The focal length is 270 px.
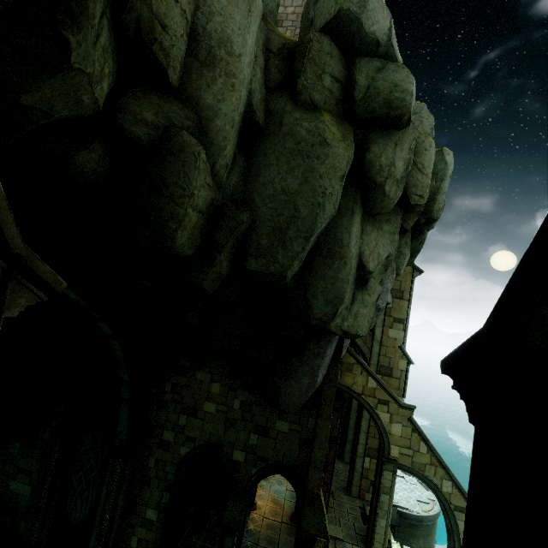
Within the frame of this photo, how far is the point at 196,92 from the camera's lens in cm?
641

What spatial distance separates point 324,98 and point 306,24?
4498 mm

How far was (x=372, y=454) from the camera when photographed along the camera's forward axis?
1819cm

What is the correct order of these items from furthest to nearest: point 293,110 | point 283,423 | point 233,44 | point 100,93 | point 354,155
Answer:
point 283,423
point 354,155
point 293,110
point 233,44
point 100,93

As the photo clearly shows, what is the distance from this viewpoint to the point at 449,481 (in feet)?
45.2

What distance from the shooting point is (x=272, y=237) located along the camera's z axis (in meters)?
8.43

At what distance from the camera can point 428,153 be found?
33.7ft

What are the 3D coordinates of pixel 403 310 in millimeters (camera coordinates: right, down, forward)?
(9032, 2534, 19078)

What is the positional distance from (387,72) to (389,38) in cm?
99

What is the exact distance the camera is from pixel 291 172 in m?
8.23

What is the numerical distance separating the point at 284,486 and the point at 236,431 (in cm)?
948

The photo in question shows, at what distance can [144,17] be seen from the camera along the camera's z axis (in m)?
4.81

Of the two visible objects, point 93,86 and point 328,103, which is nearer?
point 93,86

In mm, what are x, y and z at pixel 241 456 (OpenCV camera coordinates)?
(-1386, 7688, 11523)

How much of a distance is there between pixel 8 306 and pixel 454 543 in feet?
66.9

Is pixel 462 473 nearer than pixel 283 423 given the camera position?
No

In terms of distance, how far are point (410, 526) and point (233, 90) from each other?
2532 centimetres

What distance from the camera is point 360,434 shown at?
18359 millimetres

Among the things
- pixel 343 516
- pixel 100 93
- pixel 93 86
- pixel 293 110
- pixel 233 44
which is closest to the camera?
pixel 93 86

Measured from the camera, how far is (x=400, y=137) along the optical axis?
29.6ft

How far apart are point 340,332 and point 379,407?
7344 mm

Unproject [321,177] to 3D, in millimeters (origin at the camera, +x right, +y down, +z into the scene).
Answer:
(1411, -2859, 8133)
